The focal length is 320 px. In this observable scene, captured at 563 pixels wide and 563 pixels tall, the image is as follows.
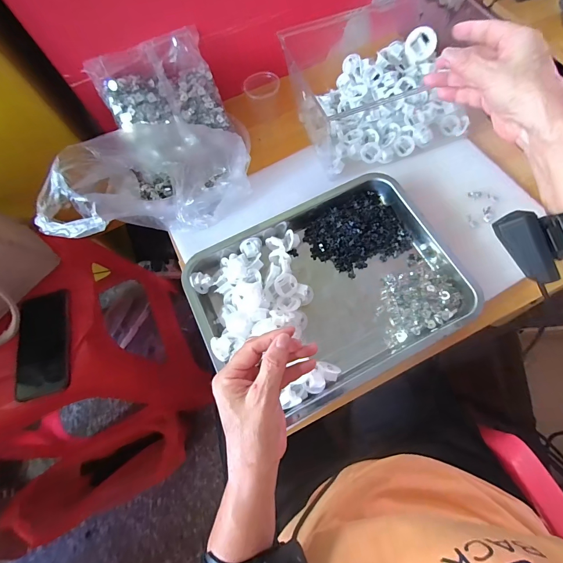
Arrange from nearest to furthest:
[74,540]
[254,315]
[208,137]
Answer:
[254,315], [208,137], [74,540]

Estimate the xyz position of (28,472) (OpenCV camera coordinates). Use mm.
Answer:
(-943, 711, 1293)

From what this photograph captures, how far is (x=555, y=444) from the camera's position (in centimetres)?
52.9

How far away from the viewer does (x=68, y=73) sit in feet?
1.792

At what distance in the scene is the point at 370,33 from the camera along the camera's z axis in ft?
2.186

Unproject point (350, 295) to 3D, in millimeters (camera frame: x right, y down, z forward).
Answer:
(107, 20, 496)

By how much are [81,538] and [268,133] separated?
1.335 metres

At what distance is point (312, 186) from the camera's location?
22.75 inches

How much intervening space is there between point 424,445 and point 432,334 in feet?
0.533

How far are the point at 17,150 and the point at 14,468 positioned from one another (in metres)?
1.299

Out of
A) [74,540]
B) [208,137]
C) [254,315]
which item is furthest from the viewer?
[74,540]

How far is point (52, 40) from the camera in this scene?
0.503m

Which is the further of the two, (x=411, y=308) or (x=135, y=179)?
(x=135, y=179)

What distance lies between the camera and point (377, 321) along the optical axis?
1.563 ft

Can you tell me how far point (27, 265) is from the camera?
1.917 feet

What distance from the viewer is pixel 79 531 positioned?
42.73 inches

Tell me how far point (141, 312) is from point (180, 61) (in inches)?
38.80

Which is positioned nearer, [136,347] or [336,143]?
[336,143]

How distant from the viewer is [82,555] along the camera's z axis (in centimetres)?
108.5

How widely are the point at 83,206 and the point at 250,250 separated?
229mm

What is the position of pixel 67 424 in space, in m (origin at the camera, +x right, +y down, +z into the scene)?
(-0.757, 0.503, 1.212)

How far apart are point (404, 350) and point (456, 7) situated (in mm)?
812
